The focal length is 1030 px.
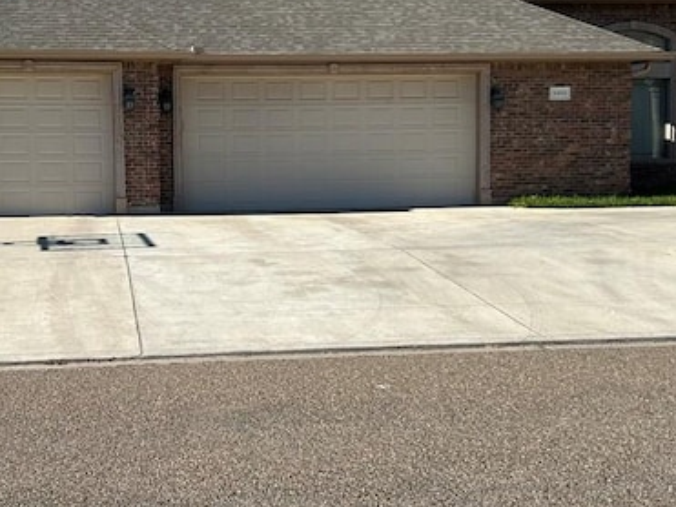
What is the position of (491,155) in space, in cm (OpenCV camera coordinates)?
(277, -178, 1904)

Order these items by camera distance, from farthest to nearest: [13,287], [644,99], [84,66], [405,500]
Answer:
[644,99], [84,66], [13,287], [405,500]

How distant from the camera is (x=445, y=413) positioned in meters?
6.16

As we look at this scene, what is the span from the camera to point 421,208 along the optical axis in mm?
18502

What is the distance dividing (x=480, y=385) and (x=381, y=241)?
6.94 m

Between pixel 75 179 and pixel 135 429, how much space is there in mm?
12396

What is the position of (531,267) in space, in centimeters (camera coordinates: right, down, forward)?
(215, 15, 1178)

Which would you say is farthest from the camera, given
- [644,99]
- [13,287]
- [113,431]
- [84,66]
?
[644,99]

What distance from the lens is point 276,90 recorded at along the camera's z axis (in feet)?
60.0

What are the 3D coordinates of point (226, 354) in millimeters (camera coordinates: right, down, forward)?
(-854, 777, 7891)

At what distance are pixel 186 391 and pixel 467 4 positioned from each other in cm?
1495

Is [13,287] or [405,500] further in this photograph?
[13,287]

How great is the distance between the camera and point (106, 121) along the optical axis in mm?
17451

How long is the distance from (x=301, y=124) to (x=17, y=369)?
1159 centimetres

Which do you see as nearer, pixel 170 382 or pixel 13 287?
pixel 170 382

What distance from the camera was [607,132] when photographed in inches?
770

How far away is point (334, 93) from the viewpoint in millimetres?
18475

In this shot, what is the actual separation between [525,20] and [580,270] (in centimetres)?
937

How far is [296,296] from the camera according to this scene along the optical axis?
33.0 feet

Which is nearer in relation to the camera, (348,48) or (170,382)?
(170,382)

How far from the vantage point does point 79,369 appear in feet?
24.2

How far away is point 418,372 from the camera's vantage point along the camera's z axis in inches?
287

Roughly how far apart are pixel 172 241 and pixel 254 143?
4.97 meters
